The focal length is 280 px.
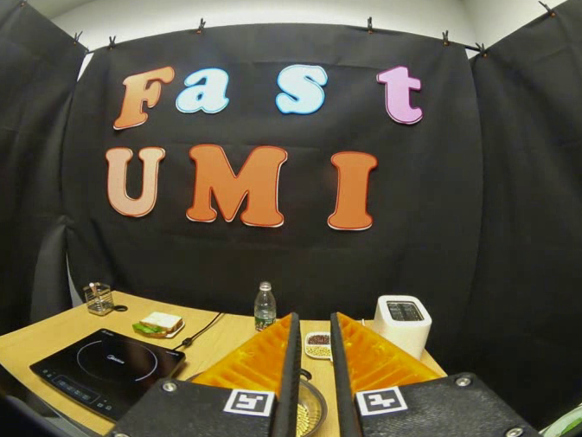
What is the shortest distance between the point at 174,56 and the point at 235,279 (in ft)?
3.682

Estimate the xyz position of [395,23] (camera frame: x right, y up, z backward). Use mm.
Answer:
(554, 1193, -1077)

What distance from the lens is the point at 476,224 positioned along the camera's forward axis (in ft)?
2.926

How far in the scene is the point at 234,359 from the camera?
0.308ft

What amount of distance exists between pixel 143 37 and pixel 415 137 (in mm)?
1438

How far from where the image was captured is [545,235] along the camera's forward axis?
59.0 cm

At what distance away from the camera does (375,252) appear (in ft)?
3.212

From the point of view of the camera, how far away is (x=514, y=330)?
0.633 metres

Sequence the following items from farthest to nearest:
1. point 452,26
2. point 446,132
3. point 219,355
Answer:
point 452,26 > point 446,132 > point 219,355

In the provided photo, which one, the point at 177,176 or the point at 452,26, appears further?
the point at 452,26

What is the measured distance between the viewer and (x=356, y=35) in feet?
3.087

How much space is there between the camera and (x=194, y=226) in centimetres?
99.4

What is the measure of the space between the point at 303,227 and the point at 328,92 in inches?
23.12

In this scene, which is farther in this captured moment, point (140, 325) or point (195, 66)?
point (195, 66)

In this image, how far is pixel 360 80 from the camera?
94.0cm

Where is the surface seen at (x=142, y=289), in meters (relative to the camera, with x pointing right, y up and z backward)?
(-0.630, -0.351, -1.025)

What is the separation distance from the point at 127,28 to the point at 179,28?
0.368 metres

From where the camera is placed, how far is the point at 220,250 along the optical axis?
3.274 ft

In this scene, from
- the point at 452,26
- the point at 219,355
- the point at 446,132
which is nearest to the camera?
the point at 219,355

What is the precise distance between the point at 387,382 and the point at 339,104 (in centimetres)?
103.8

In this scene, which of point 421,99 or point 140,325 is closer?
point 140,325

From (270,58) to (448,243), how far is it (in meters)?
1.091

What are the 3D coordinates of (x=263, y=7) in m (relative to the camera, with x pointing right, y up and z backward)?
(-0.171, 1.199, -1.015)
